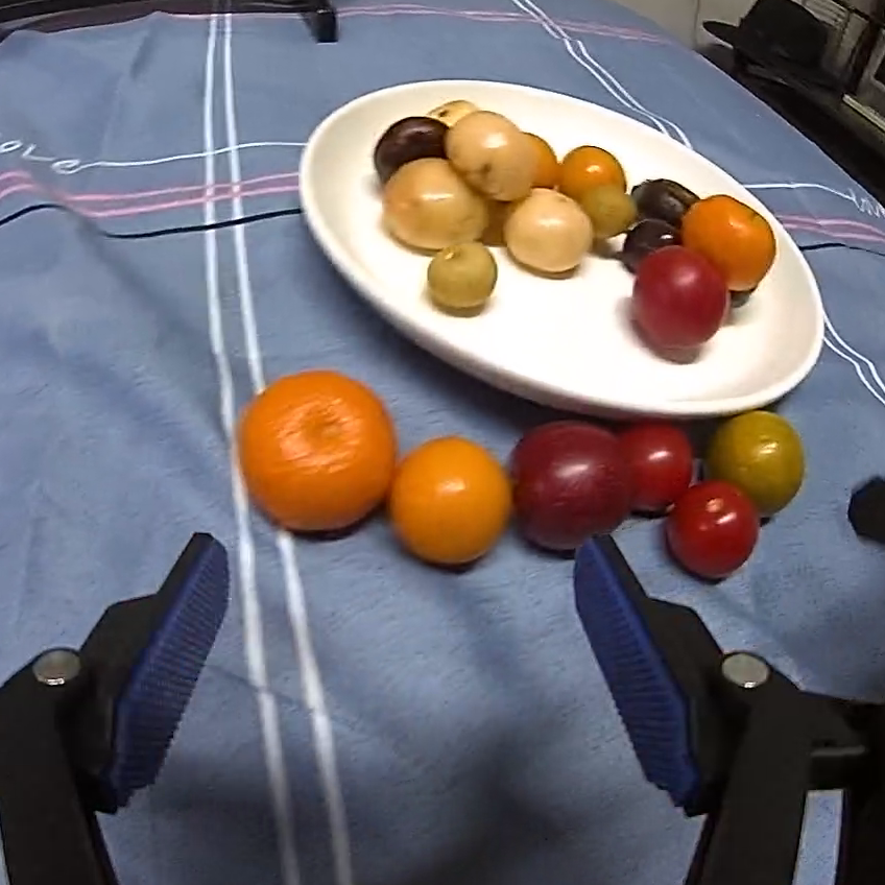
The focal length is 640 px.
Is the large ribbed orange mandarin at x=316, y=462 found to the left or right of the smaller smooth orange fruit at x=451, y=498 in this wrist-cam image?

left

To get to the olive-yellow round fruit at x=757, y=460, must the dark red plum at x=569, y=486 move right or left in the picture?

right

Is the smaller smooth orange fruit at x=451, y=498 too wide for the jaws at an opening of 0.02 m? Yes or no?

yes

